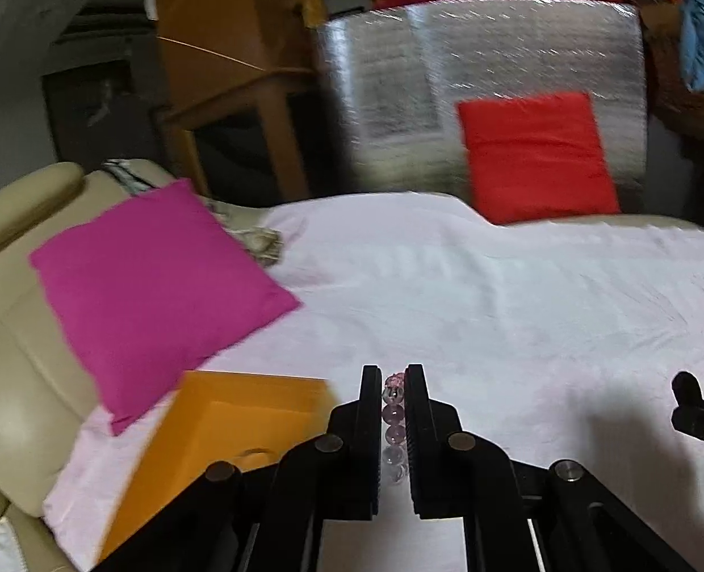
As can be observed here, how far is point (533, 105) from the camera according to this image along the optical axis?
78.2 centimetres

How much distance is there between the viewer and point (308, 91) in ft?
3.157

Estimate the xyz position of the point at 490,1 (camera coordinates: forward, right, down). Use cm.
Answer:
(67.8, 36.2, -80.4)

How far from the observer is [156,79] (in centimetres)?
386.1

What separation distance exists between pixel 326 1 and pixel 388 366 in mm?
1178

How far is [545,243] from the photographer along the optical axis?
1.886 feet

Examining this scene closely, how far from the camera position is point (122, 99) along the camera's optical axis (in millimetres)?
3162

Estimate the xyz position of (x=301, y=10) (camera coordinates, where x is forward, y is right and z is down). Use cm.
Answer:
(89.7, -19.6, -92.2)

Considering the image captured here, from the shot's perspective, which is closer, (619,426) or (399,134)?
(619,426)

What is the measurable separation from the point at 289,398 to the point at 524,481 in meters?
0.320

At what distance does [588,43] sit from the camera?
0.639 m

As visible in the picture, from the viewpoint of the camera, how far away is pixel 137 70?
146.86 inches

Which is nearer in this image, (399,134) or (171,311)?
(171,311)

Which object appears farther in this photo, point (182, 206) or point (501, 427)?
point (182, 206)

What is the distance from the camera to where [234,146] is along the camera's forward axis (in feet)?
3.120

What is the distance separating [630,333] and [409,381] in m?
0.391

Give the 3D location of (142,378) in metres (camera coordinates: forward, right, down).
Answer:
(0.434, -0.311, 0.134)

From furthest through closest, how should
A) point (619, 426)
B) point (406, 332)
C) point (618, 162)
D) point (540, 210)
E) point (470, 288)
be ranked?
1. point (618, 162)
2. point (540, 210)
3. point (470, 288)
4. point (406, 332)
5. point (619, 426)

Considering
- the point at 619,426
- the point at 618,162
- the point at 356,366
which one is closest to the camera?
the point at 619,426

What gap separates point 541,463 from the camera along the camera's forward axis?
24.9cm

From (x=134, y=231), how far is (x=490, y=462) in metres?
0.625

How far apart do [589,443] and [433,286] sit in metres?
0.348

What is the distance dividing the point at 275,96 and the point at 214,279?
1.894ft
